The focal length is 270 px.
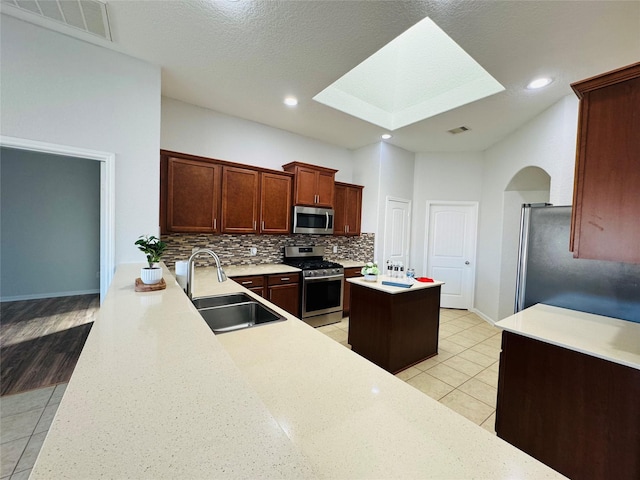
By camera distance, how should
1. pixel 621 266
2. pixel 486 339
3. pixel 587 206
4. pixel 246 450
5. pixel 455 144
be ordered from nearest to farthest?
pixel 246 450, pixel 587 206, pixel 621 266, pixel 486 339, pixel 455 144

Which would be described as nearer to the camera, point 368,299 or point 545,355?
point 545,355

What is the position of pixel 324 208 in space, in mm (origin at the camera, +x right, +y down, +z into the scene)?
(73, -510, 4316)

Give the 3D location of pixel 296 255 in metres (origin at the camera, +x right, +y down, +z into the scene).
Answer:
(-0.38, 0.25, 4.33)

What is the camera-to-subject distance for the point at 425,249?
5293mm

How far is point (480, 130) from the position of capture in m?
3.90

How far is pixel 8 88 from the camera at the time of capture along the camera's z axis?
2016 millimetres

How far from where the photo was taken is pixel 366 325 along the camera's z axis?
2.95 meters

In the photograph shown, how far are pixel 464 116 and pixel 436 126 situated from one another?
422mm

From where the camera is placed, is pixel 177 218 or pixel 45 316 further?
pixel 45 316

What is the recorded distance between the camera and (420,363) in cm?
299

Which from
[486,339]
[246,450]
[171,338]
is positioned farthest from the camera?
[486,339]

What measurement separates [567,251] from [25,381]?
4728mm

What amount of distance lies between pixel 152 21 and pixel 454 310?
5736 millimetres

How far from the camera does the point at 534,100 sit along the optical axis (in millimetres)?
3012

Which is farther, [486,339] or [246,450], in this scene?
[486,339]

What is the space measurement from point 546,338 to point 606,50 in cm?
241

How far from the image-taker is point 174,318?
116 centimetres

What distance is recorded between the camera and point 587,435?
1.43 meters

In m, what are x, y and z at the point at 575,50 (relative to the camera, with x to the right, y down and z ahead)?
(2.09, -1.55, 2.18)

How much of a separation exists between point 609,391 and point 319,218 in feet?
11.3

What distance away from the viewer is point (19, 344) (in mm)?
3064

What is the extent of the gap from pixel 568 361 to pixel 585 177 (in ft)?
3.40
